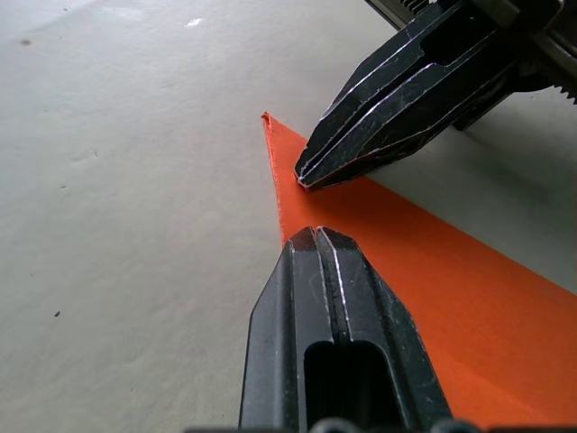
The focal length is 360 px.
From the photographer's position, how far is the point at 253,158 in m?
0.121

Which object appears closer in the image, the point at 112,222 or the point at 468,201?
the point at 112,222

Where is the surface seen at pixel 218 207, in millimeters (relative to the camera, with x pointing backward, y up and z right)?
(-108, 3, -22)

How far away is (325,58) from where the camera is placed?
0.163 metres

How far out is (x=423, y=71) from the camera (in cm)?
9.9

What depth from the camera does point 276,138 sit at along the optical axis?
129 millimetres

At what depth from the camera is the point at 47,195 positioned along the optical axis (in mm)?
105

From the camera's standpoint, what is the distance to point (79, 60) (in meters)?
0.143

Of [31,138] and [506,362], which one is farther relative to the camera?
[31,138]

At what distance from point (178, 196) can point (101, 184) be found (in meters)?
0.025

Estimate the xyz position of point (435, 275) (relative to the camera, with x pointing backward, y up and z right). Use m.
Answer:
(-0.102, -0.017, 0.042)

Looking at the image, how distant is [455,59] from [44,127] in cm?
13.4

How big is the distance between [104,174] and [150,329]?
2.14 inches

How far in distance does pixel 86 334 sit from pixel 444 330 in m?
0.090

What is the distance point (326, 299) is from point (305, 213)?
0.051m

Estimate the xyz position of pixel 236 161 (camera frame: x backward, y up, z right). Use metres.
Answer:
(-0.120, 0.018, -0.018)

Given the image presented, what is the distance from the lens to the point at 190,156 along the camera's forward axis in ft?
0.391

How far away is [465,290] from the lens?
10.1 centimetres

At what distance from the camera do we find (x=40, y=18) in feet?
0.509

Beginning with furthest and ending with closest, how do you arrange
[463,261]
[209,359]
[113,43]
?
[113,43]
[463,261]
[209,359]

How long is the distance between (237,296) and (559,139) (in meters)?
0.155

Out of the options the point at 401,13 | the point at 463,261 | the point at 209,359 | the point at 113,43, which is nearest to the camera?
the point at 209,359

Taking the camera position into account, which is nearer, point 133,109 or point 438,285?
point 438,285
